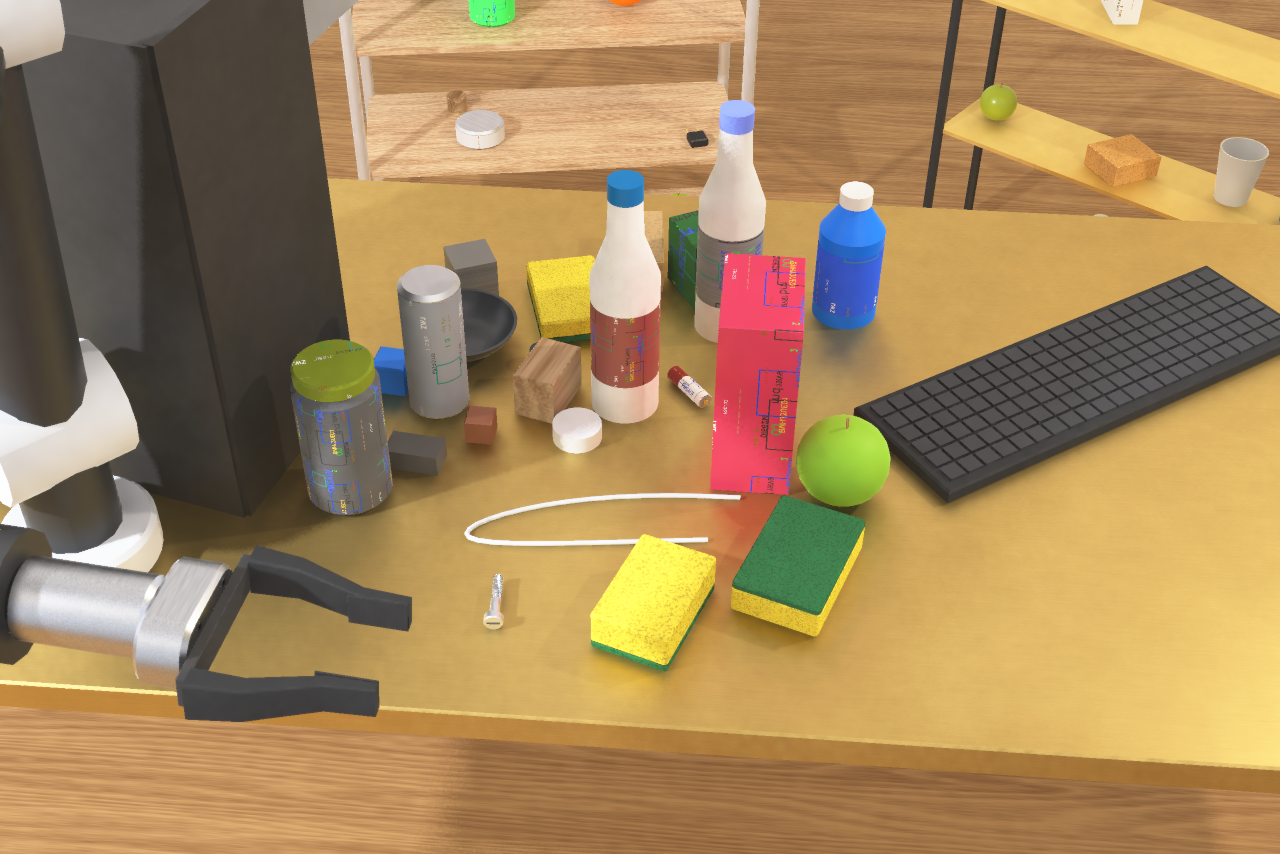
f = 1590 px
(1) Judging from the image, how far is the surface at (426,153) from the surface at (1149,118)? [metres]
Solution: 1.57 m.
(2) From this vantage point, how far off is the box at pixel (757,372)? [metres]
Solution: 1.25 m.
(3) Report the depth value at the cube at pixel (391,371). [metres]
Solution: 1.41 m.
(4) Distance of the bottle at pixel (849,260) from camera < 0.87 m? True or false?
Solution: False.
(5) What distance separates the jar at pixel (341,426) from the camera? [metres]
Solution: 1.24 m.
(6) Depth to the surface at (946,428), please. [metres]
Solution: 1.37 m.
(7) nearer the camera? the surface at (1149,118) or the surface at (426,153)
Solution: The surface at (426,153).
